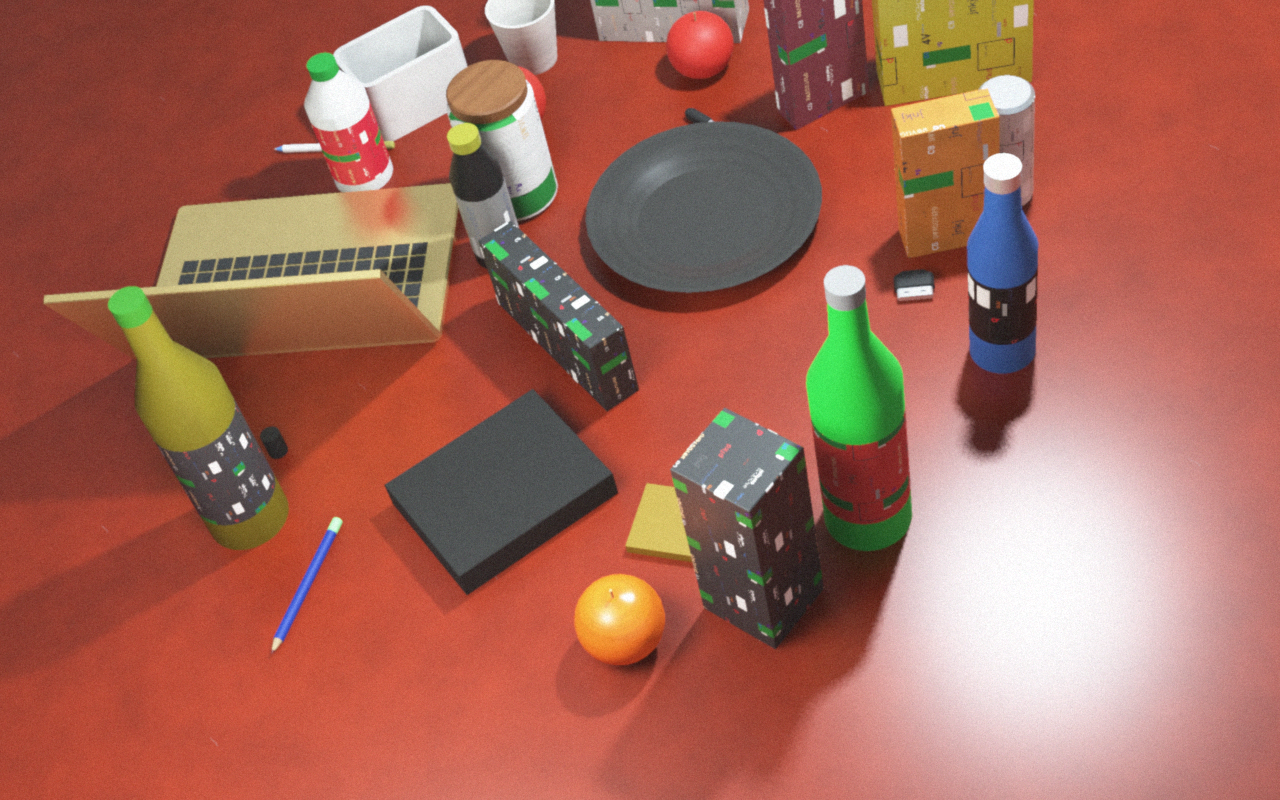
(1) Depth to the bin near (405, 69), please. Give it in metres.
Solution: Approx. 1.89 m.
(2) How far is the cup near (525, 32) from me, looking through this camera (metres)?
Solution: Approx. 1.92 m.
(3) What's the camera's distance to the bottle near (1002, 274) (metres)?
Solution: Approx. 1.51 m.
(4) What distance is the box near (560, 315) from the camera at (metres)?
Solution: Approx. 1.62 m.
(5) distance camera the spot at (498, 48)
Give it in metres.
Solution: Approx. 2.02 m.
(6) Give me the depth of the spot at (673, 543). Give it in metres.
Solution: Approx. 1.54 m.
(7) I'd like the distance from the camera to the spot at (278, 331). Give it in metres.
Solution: Approx. 1.70 m.
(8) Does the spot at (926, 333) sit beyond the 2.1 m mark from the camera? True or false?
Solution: False.
